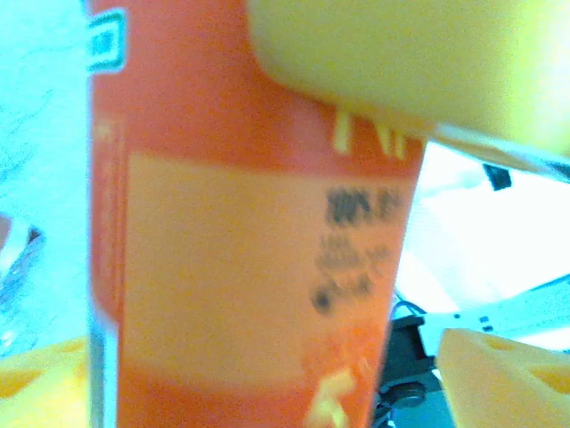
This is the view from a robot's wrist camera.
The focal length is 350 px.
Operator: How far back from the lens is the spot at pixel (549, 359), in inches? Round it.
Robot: 3 inches from the camera.
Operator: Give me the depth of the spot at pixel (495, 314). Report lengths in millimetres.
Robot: It's 356 millimetres away.
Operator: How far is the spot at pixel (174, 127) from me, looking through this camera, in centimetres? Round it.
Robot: The camera is 4 centimetres from the spot at pixel (174, 127).
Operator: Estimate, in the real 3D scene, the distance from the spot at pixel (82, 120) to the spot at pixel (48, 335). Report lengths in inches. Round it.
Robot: My estimate is 10 inches.
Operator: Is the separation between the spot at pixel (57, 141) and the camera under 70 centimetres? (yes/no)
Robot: yes
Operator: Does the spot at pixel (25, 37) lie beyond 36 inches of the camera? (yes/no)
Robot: no
